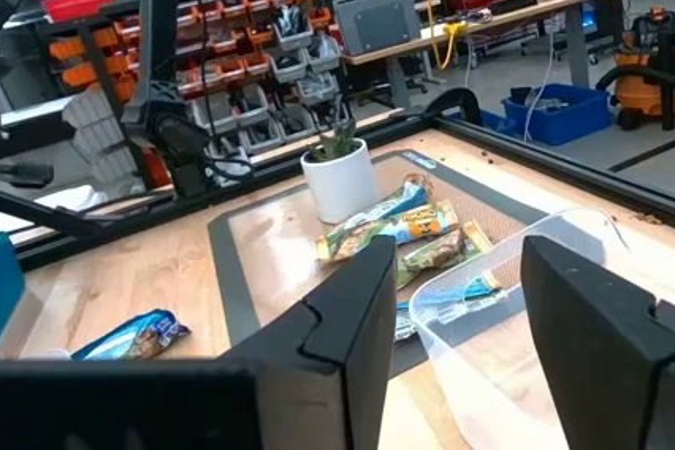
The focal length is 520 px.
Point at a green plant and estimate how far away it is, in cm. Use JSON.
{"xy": [336, 146], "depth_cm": 56.7}
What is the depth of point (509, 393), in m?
0.297
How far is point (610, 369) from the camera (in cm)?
7.0
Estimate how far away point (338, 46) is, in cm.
233.5
